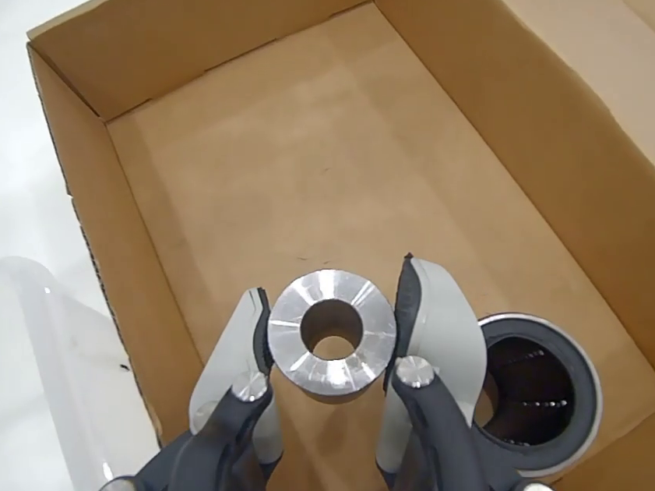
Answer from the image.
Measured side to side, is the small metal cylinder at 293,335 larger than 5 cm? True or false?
false
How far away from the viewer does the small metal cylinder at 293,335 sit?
10.8 cm
